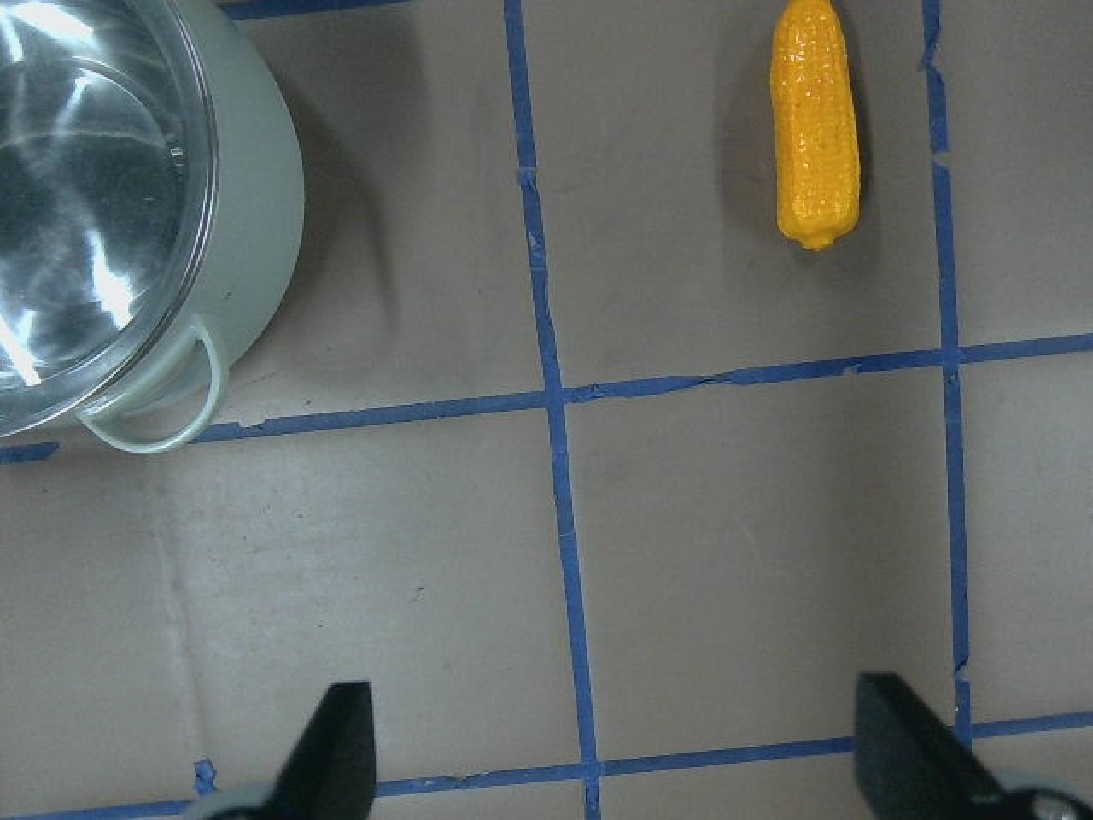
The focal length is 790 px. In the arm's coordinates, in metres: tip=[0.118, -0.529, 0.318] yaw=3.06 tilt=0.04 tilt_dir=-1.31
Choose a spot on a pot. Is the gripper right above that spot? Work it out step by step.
Pot: pixel (257, 188)
Where the gripper would land: (579, 476)
Error right in the picture ≈ -0.148 m
Error up in the picture ≈ 0.150 m
Picture right, in the arm's axes = (cos(yaw), sin(yaw)) = (cos(3.06), sin(3.06)) = (-0.997, 0.082)
Picture up, in the arm's axes = (-sin(yaw), cos(yaw)) = (-0.082, -0.997)
Move = error right · picture right + error up · picture up = -0.148 · (-0.997, 0.082) + 0.150 · (-0.082, -0.997) = (0.135, -0.162) m
New position = tip + move = (0.118, -0.529) + (0.135, -0.162) = (0.253, -0.691) m
Distance to move = √(0.135² + (-0.162)²) = 0.211 m
Lined up (within 0.02 m)? 0.211 ≥ 0.02, so no
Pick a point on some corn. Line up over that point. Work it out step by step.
Corn: pixel (817, 118)
Where the gripper would land: (579, 476)
Error right in the picture ≈ 0.127 m
Error up in the picture ≈ 0.194 m
Picture right, in the arm's axes = (cos(yaw), sin(yaw)) = (cos(3.06), sin(3.06)) = (-0.997, 0.082)
Picture up, in the arm's axes = (-sin(yaw), cos(yaw)) = (-0.082, -0.997)
Move = error right · picture right + error up · picture up = 0.127 · (-0.997, 0.082) + 0.194 · (-0.082, -0.997) = (-0.143, -0.183) m
New position = tip + move = (0.118, -0.529) + (-0.143, -0.183) = (-0.025, -0.712) m
Distance to move = √((-0.143)² + (-0.183)²) = 0.232 m
Lined up before the move (within 0.02 m)? 0.232 ≥ 0.02, so no
